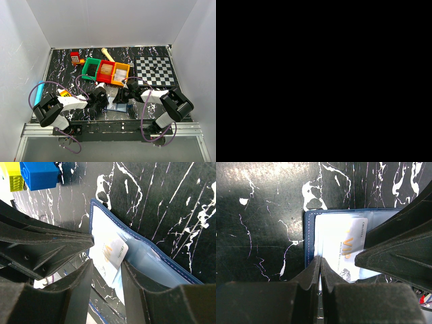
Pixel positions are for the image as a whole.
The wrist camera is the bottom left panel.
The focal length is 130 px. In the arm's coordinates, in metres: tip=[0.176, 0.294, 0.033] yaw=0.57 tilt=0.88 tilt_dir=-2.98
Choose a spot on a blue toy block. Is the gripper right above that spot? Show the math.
Blue toy block: pixel (39, 173)
Where the gripper would land: (111, 259)
Error right in the image ≈ -0.115 m
Error up in the image ≈ 0.083 m
Image right, in the arm's axes = (cos(yaw), sin(yaw)) = (cos(0.57), sin(0.57)) = (0.842, 0.540)
Image up, in the arm's axes = (-sin(yaw), cos(yaw)) = (-0.540, 0.842)
Move = error right × image right + error up × image up = -0.115 × (0.842, 0.540) + 0.083 × (-0.540, 0.842) = (-0.142, 0.008) m
Goal = tip + move = (0.176, 0.294) + (-0.142, 0.008) = (0.034, 0.302) m
Length of the move = √((-0.142)² + 0.008²) = 0.142 m
Lined up (within 0.02 m)? 0.142 ≥ 0.02, so no
